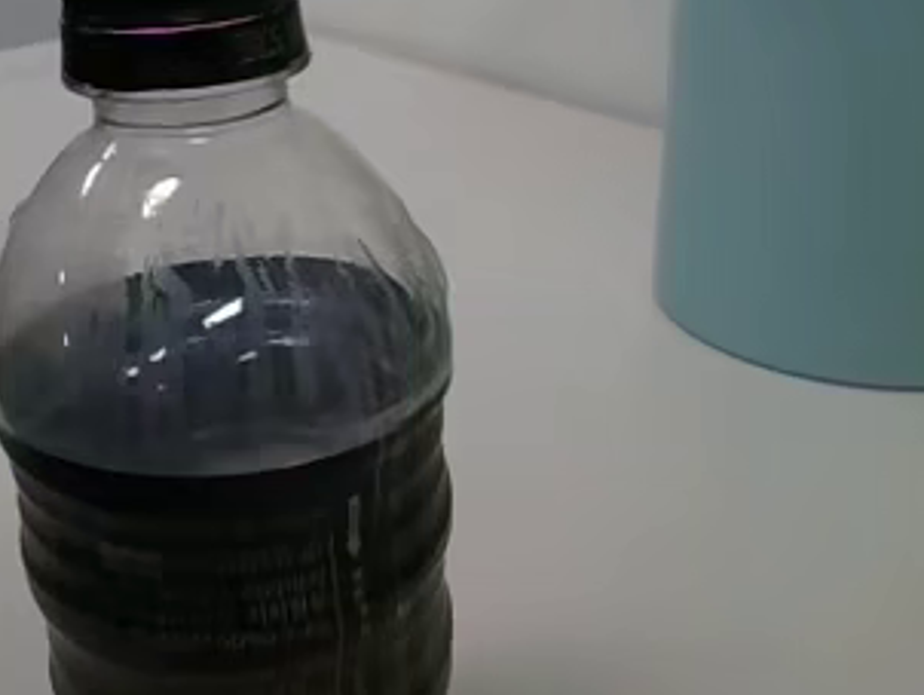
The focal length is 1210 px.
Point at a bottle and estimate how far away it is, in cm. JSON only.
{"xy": [215, 387], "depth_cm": 15.0}
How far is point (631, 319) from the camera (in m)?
0.446
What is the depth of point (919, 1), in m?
0.328
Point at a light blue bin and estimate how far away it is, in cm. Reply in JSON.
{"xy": [858, 127], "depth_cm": 35.1}
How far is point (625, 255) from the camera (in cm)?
49.7
